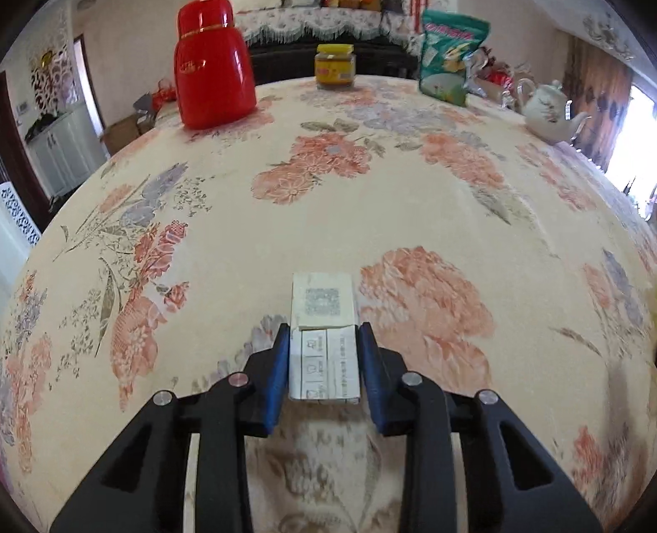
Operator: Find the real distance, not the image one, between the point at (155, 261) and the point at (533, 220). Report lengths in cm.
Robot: 34.3
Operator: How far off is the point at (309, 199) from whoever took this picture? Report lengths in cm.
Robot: 20.4
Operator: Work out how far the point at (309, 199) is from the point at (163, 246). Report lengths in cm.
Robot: 12.3
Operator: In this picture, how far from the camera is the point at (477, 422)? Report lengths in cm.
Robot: 5.8
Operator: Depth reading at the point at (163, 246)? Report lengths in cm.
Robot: 17.1
